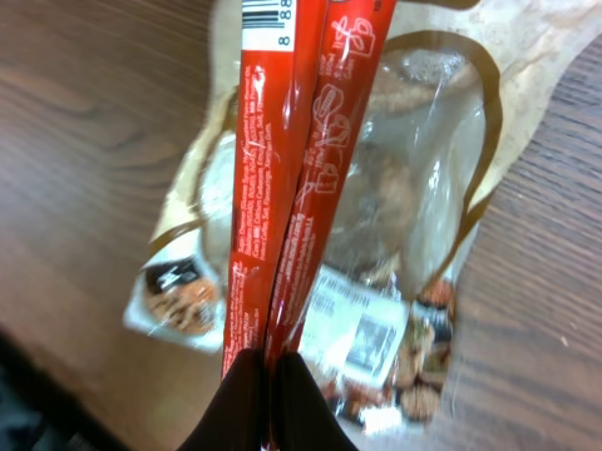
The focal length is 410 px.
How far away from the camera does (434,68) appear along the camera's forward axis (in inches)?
5.73

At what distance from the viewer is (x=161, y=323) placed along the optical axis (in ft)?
0.638

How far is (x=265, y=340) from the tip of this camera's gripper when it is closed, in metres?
0.014

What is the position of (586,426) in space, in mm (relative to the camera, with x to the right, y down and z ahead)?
(113, 80, 169)

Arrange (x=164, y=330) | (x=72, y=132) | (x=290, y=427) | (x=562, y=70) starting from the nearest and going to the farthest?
(x=290, y=427) < (x=562, y=70) < (x=164, y=330) < (x=72, y=132)

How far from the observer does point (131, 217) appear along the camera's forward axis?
0.241 meters

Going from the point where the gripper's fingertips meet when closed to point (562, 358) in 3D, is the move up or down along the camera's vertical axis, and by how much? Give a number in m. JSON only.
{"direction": "down", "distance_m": 0.019}

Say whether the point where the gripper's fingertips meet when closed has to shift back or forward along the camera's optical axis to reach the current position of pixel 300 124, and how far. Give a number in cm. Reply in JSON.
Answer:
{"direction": "back", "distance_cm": 1.8}

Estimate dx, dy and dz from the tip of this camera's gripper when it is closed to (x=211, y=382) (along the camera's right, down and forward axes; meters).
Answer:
(-0.047, 0.059, 0.143)

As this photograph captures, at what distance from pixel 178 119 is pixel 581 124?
18.2cm

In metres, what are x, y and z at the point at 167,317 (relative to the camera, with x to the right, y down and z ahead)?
(-0.066, 0.045, 0.195)

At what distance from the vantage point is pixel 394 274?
0.534 feet

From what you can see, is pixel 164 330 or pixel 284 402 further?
pixel 164 330

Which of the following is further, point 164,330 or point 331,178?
point 164,330

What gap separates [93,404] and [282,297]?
0.271 meters

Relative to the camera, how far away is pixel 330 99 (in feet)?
0.247

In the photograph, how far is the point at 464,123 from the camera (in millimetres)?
153

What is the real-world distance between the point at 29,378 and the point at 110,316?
9.8 centimetres

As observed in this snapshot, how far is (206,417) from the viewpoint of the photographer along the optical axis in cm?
6.2

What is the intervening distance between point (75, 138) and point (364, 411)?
229 millimetres

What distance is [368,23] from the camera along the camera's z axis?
0.235ft

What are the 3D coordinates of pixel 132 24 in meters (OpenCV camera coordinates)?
(-0.094, -0.112, 0.219)

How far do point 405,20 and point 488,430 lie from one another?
0.172 metres

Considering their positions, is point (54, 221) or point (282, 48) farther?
point (54, 221)

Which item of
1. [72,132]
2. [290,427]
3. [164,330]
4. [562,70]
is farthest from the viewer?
[72,132]

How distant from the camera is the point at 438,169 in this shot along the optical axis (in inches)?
6.22

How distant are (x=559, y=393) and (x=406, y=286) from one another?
0.078 metres
